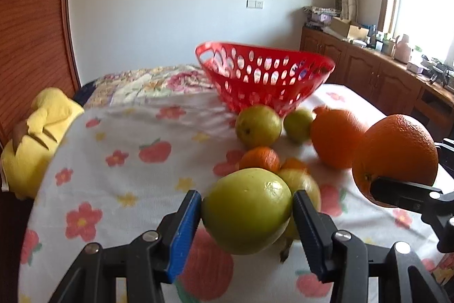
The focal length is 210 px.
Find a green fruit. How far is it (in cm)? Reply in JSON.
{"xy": [247, 210], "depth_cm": 9.9}
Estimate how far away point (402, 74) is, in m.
1.070
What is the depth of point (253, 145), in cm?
27.2
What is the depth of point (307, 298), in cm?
13.9
